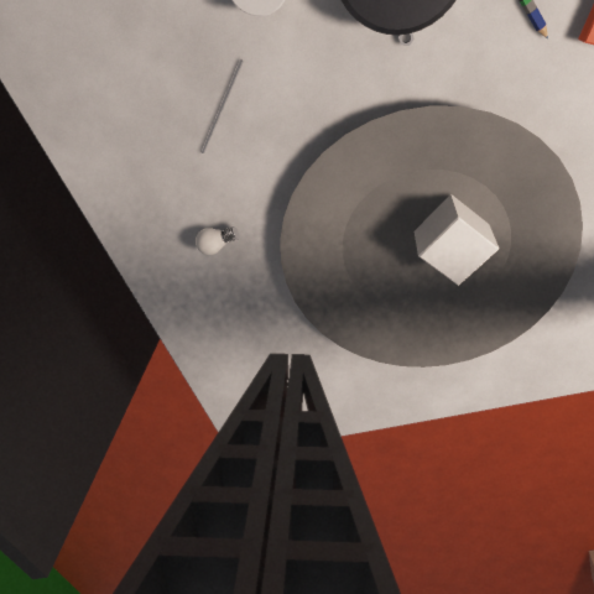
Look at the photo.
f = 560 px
The forward distance from the fingertips along the approach axis to the driver bit is 315 millimetres.
From the hand's current position, the driver bit is to the left.
In the pointing direction, the distance still to close between the jaws and the cube at pixel <454, 240> is 265 millimetres.
